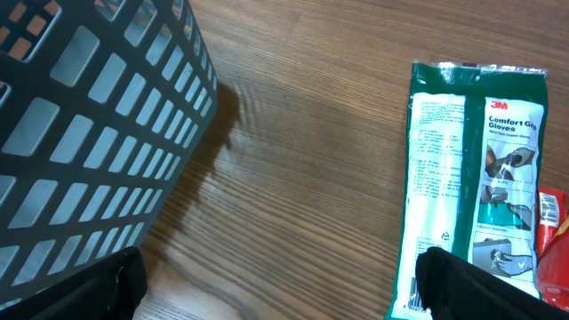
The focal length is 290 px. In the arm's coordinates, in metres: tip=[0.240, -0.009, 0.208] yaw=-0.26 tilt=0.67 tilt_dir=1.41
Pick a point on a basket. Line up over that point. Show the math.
Basket: pixel (109, 79)
Going straight down, the gripper lands at: (299, 235)
Offset right in the picture ≈ -0.094 m
Offset up in the picture ≈ 0.086 m
Picture right, in the arm's axes = (cos(yaw), sin(yaw)) = (cos(-0.26), sin(-0.26)) = (0.966, -0.257)
Picture up, in the arm's axes = (-sin(yaw), cos(yaw)) = (0.257, 0.966)
Move = offset right * picture right + offset up * picture up = -0.094 * (0.966, -0.257) + 0.086 * (0.257, 0.966) = (-0.069, 0.107) m
New position = tip + move = (0.240, -0.009) + (-0.069, 0.107) = (0.171, 0.098) m
Distance to move = sqrt((-0.069)^2 + 0.107^2) = 0.127 m
Lined up to begin with (within 0.02 m)? 0.127 >= 0.02, so no
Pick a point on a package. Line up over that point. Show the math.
Package: pixel (476, 111)
Going straight down, the gripper lands at: (299, 235)
Offset right in the picture ≈ 0.188 m
Offset up in the picture ≈ 0.129 m
Picture right, in the arm's axes = (cos(yaw), sin(yaw)) = (cos(-0.26), sin(-0.26)) = (0.966, -0.257)
Picture up, in the arm's axes = (-sin(yaw), cos(yaw)) = (0.257, 0.966)
Move = offset right * picture right + offset up * picture up = 0.188 * (0.966, -0.257) + 0.129 * (0.257, 0.966) = (0.215, 0.076) m
New position = tip + move = (0.240, -0.009) + (0.215, 0.076) = (0.455, 0.067) m
Distance to move = sqrt(0.215^2 + 0.076^2) = 0.228 m
Lined up to begin with (within 0.02 m)? 0.228 >= 0.02, so no
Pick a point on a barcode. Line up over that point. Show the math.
Barcode: pixel (549, 207)
Going straight down, the gripper lands at: (299, 235)
Offset right in the picture ≈ 0.252 m
Offset up in the picture ≈ 0.030 m
Picture right, in the arm's axes = (cos(yaw), sin(yaw)) = (cos(-0.26), sin(-0.26)) = (0.966, -0.257)
Picture up, in the arm's axes = (-sin(yaw), cos(yaw)) = (0.257, 0.966)
Move = offset right * picture right + offset up * picture up = 0.252 * (0.966, -0.257) + 0.030 * (0.257, 0.966) = (0.251, -0.036) m
New position = tip + move = (0.240, -0.009) + (0.251, -0.036) = (0.491, -0.045) m
Distance to move = sqrt(0.251^2 + (-0.036)^2) = 0.254 m
Lined up to begin with (within 0.02 m)? 0.254 >= 0.02, so no
